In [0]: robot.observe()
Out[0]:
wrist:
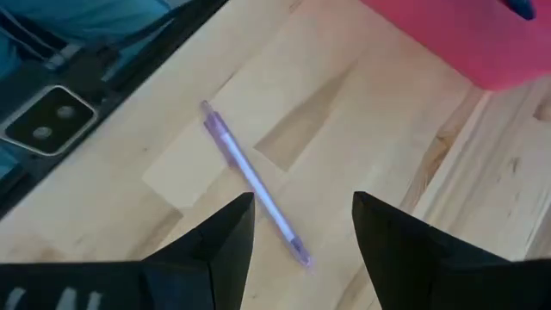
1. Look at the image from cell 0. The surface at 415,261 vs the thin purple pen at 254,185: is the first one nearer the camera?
Yep.
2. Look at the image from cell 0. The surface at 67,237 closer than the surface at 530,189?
Yep.
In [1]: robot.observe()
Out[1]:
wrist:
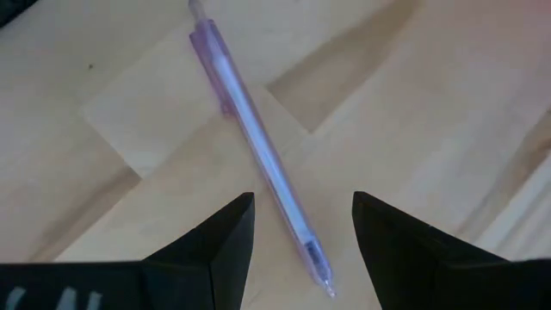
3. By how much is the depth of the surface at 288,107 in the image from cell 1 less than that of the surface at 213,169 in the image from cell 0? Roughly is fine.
3 in.
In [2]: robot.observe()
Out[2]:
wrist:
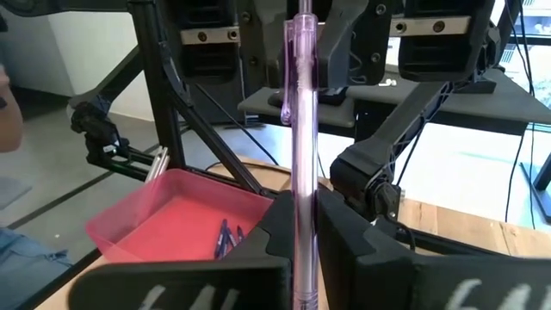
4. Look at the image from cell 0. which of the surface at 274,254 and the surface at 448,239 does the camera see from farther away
The surface at 274,254.
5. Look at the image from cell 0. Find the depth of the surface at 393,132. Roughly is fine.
9 in.
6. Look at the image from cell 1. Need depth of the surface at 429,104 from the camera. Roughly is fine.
6 in.
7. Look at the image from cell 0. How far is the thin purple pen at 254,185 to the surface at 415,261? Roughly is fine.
6 in.
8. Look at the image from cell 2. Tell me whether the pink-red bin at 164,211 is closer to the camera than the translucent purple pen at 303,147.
Nope.
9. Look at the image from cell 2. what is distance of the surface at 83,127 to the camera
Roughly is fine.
25 in.
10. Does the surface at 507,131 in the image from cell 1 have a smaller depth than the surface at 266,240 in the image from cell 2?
Nope.
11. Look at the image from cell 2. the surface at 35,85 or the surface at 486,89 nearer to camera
The surface at 486,89.
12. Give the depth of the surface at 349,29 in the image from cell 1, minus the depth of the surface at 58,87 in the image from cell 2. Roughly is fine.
-123 in.
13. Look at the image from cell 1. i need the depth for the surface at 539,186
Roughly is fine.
6 in.
